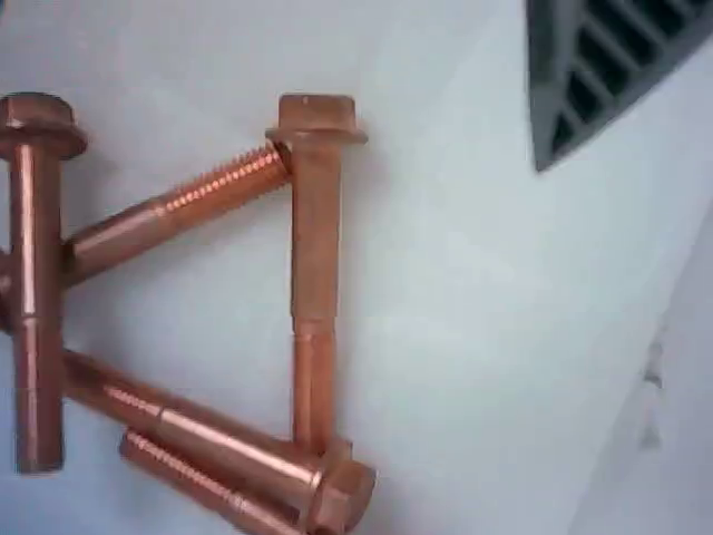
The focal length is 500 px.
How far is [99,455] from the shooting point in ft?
0.665

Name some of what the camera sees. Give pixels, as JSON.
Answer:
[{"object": "bolts", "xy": [314, 280]}]

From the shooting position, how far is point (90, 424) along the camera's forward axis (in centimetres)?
20.3
